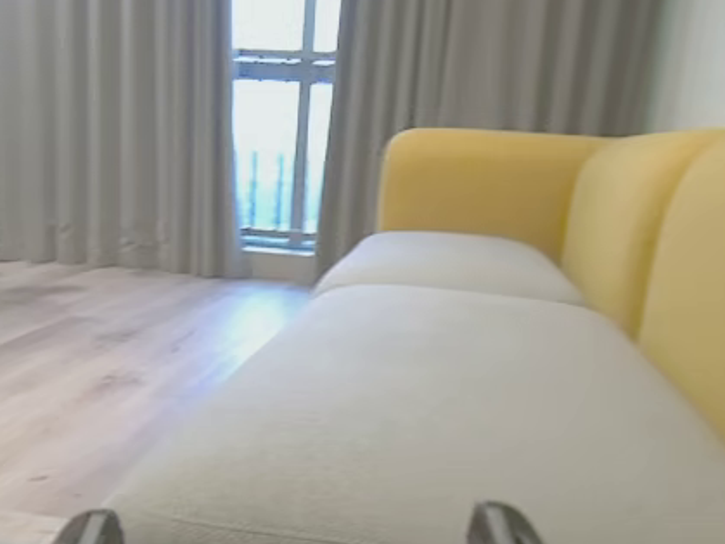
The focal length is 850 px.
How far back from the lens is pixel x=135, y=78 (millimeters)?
Around 3866 millimeters.
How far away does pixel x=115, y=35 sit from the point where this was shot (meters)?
Pixel x=115, y=35 sits about 3.859 meters away.
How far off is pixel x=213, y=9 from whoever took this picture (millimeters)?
Roughly 3810 millimeters.
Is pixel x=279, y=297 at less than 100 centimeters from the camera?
No.
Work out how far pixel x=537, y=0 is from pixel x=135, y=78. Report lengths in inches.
It's about 65.6 inches.
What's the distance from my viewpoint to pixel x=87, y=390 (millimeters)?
Depth: 2016 millimeters.
